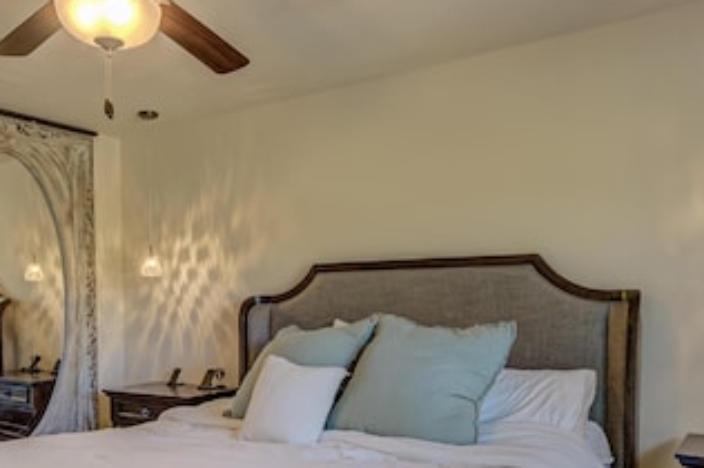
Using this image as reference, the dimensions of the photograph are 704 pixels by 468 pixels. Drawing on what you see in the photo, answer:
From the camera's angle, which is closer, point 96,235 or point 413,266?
point 413,266

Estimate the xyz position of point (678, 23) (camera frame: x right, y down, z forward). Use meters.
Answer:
(1.34, -0.86, 2.87)

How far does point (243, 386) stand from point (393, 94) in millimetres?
1696

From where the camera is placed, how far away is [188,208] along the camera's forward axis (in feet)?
14.3

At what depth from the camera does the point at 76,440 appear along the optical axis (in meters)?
2.45

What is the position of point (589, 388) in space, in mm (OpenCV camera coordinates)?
(956, 633, 2678)

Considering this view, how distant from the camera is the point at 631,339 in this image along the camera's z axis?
2.75 metres

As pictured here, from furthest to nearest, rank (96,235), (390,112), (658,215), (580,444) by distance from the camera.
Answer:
1. (96,235)
2. (390,112)
3. (658,215)
4. (580,444)

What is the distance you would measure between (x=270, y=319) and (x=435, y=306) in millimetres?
1034

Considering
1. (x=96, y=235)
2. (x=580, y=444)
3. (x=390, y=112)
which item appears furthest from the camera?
(x=96, y=235)

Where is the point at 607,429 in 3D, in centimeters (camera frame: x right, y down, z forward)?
(106, 82, 275)

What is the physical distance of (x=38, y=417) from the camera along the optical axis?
13.3 ft

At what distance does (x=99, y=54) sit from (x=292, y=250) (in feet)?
4.74

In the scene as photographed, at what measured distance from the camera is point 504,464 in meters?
2.12

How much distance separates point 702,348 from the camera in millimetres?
2720

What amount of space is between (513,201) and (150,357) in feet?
8.92

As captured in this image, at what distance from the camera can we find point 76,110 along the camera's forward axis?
4111 millimetres

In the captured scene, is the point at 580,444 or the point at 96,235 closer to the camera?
the point at 580,444

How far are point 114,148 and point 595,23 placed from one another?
3.28 m

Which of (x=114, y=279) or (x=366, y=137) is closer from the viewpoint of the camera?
(x=366, y=137)

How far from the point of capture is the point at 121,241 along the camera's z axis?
472 cm

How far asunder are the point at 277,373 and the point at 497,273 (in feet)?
3.68

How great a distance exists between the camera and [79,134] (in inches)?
178
